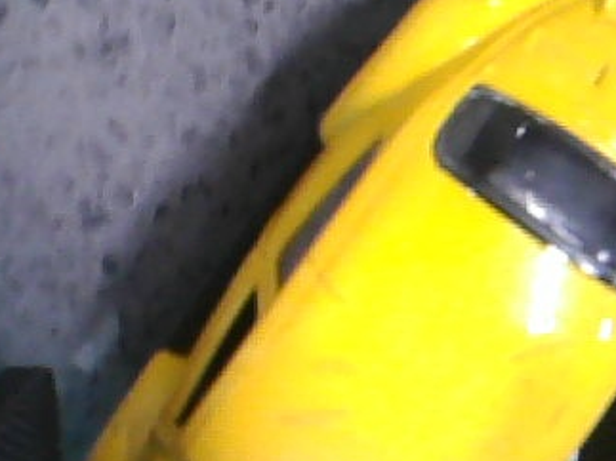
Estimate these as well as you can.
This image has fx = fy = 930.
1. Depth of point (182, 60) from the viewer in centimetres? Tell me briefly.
I'd estimate 13.2 cm.
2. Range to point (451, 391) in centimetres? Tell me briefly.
9.7 cm or so.
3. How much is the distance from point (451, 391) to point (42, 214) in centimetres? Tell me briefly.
The distance is about 7.4 cm.
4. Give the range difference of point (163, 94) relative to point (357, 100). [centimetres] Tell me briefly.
2.4 cm farther.
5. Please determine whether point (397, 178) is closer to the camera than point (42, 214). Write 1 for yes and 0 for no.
1
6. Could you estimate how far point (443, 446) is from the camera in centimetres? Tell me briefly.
Its depth is about 9.8 cm.
